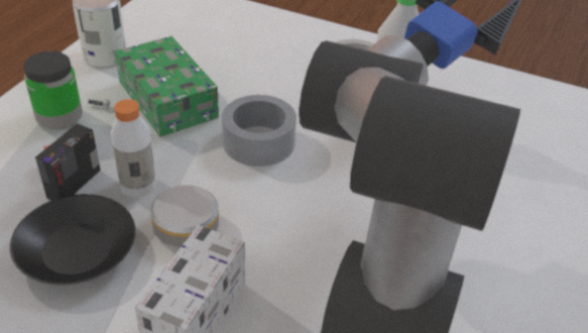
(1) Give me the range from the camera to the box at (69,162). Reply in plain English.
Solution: Looks like 34.0 in.
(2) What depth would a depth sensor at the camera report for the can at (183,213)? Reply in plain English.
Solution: About 32.7 in from the camera.
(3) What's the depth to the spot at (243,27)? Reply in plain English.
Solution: About 49.0 in from the camera.
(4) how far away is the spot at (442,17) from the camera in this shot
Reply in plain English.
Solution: Roughly 32.1 in.
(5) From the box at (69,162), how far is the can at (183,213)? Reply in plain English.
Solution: Around 6.6 in.
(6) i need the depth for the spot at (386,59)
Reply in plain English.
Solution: The spot at (386,59) sits about 28.8 in away.
